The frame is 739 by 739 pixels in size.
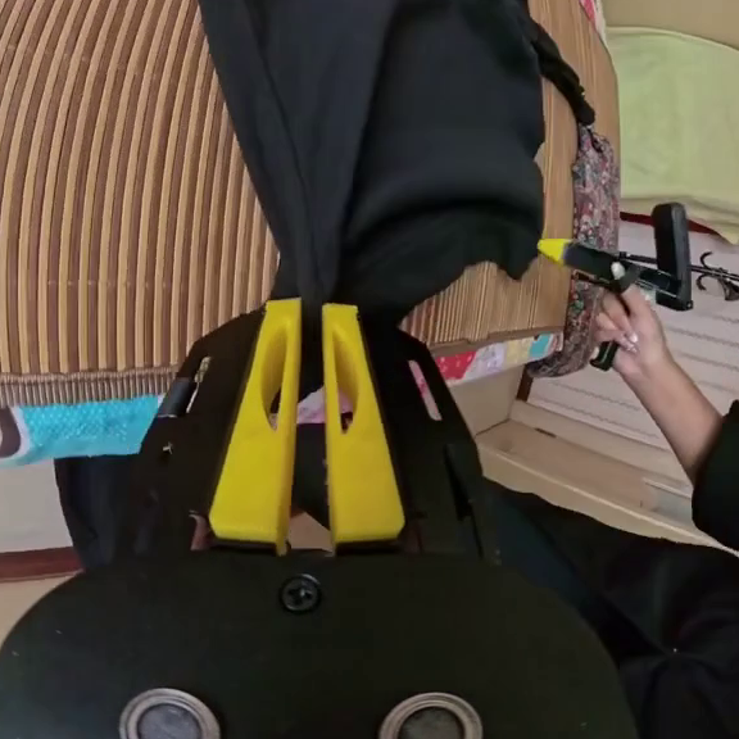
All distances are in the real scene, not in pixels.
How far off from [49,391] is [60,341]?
0.024 metres

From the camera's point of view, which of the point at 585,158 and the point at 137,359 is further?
the point at 585,158

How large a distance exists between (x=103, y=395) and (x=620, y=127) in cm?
117.4

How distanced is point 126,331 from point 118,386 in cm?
2.7

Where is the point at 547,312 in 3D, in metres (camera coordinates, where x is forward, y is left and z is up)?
(0.510, -0.269, 0.077)

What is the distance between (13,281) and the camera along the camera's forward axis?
0.315ft

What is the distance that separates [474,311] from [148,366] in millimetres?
290

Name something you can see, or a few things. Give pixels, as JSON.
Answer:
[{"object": "green cushion", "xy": [710, 135]}, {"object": "striped bamboo mat", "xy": [18, 172]}, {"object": "black long sleeve", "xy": [375, 71]}]

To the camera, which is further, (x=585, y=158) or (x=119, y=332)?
(x=585, y=158)

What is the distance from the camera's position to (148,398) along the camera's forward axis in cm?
15.3

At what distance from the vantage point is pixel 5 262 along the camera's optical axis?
0.300 feet

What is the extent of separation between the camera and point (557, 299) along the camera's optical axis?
21.03 inches

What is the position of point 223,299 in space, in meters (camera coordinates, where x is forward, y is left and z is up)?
(0.174, 0.075, 0.035)

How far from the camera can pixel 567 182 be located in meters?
0.471

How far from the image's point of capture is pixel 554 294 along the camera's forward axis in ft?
1.709

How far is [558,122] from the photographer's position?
419 mm

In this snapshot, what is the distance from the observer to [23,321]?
10.4cm
